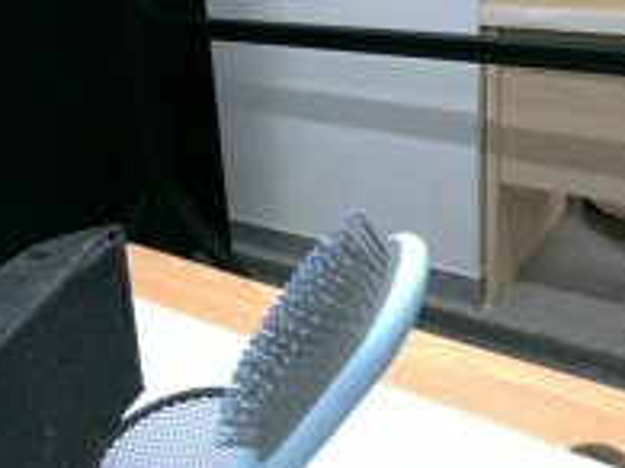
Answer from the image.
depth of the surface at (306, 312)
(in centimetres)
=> About 25.1 cm from the camera.
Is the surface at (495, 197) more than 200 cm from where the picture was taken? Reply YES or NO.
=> NO
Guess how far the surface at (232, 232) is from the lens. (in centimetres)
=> I'd say 203.3 cm.
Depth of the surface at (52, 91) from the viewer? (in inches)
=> Approximately 62.3 in.
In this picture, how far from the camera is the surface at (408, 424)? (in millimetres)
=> It's roughly 454 mm from the lens.
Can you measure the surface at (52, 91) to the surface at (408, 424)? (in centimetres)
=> That's roughly 135.8 cm.
